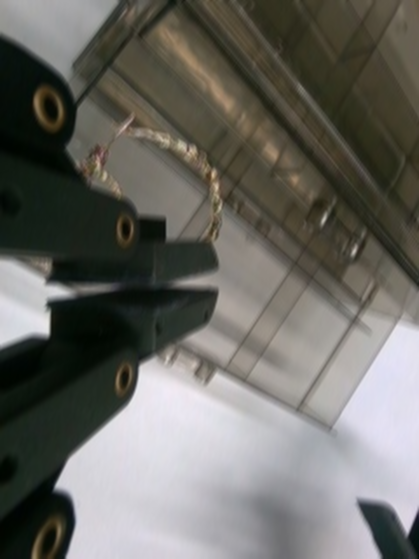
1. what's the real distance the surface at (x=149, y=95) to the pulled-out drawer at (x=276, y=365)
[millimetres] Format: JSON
{"value_mm": 207}
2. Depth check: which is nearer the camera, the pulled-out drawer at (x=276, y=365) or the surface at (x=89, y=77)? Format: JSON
{"value": "surface at (x=89, y=77)"}
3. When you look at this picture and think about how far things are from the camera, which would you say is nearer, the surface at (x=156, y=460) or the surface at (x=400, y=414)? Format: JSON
{"value": "surface at (x=156, y=460)"}
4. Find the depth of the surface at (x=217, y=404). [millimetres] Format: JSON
{"value_mm": 265}
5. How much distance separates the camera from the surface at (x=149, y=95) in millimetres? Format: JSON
{"value_mm": 154}
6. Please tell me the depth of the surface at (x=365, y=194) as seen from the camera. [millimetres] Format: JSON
{"value_mm": 141}
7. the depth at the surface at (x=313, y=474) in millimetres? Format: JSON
{"value_mm": 332}
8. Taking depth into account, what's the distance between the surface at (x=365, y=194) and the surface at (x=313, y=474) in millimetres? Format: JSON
{"value_mm": 274}
